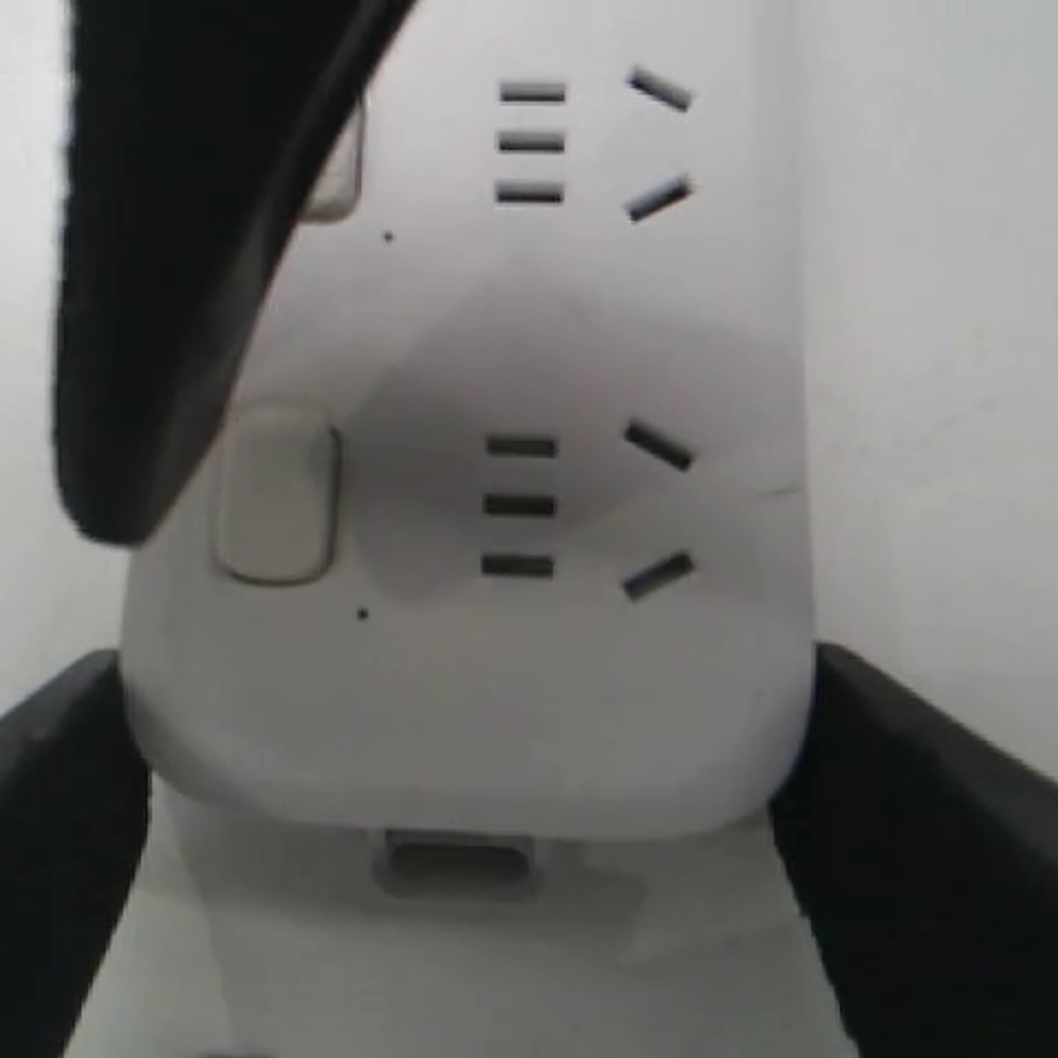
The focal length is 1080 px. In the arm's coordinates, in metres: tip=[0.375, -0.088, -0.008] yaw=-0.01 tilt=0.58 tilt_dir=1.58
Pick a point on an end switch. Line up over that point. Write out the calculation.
End switch: at (276, 497)
Spot straight below the gripper: (469, 769)
Error right in the image ~ -0.018 m
Error up in the image ~ 0.026 m
Image right, in the arm's axes = (cos(yaw), sin(yaw)) = (cos(-0.01), sin(-0.01)) = (1.000, -0.010)
Image up, in the arm's axes = (-sin(yaw), cos(yaw)) = (0.010, 1.000)
Move = error right * image right + error up * image up = -0.018 * (1.000, -0.010) + 0.026 * (0.010, 1.000) = (-0.018, 0.026) m
Goal = tip + move = (0.375, -0.088) + (-0.018, 0.026) = (0.357, -0.062) m
Distance to move = sqrt((-0.018)**2 + 0.026**2) = 0.032 m
Lined up before moving (within 0.02 m)? 0.032 >= 0.02, so no
